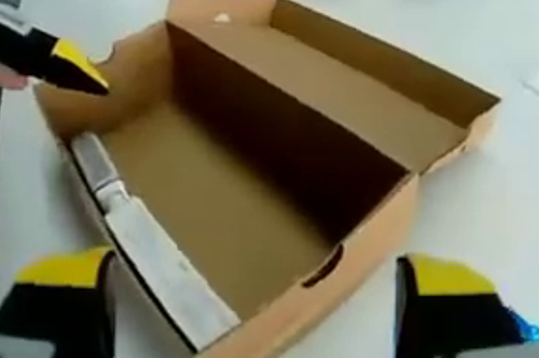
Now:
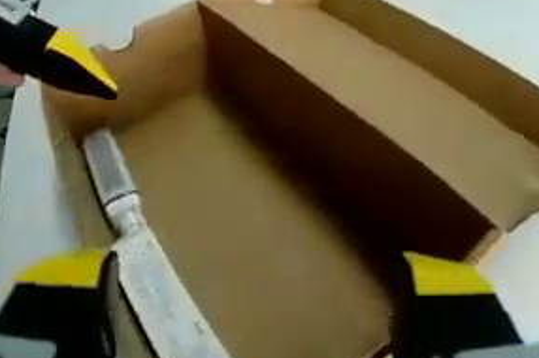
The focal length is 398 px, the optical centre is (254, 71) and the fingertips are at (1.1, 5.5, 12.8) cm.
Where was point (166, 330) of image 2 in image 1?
[158, 273]
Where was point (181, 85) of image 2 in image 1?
[153, 92]
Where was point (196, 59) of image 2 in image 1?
[165, 70]
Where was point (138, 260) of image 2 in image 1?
[128, 224]
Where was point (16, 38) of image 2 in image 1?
[25, 47]
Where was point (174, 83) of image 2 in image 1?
[147, 91]
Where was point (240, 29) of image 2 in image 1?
[204, 42]
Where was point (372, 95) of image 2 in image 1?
[316, 90]
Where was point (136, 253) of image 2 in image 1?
[125, 219]
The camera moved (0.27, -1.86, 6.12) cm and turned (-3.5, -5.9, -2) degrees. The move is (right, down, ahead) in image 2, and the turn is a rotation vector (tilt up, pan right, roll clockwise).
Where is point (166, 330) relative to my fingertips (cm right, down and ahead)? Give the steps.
In image 1: (158, 273)
Lens distortion: too large to triangulate
Estimated depth ≈ 14.7 cm
Right of the camera ≈ -3.9 cm
Down from the camera ≈ 11.6 cm
Offset = (right, down, depth) − fingertips = (-3.9, 11.6, 14.7) − (1.1, 5.5, 12.8) = (-5.0, 6.1, 1.9) cm
Between the fingers? no
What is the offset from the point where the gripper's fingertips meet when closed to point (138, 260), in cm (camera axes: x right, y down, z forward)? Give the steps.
In image 1: (128, 224)
Lens distortion: too large to triangulate
Estimated depth ≈ 17.8 cm
Right of the camera ≈ -5.8 cm
Down from the camera ≈ 9.6 cm
Offset = (right, down, depth) − fingertips = (-5.8, 9.6, 17.8) − (1.1, 5.5, 12.8) = (-6.9, 4.1, 5.0) cm
Between the fingers? no
